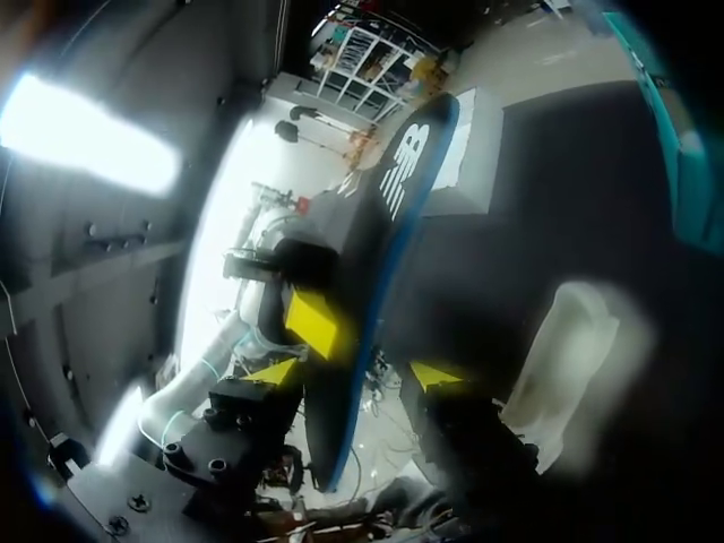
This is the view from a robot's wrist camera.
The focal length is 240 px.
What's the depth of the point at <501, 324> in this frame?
0.32m
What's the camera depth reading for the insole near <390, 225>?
0.09m
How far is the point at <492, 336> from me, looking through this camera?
0.33m
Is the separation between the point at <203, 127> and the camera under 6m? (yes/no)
Yes
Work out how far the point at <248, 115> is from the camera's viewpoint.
3.66m
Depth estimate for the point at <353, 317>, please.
0.10m
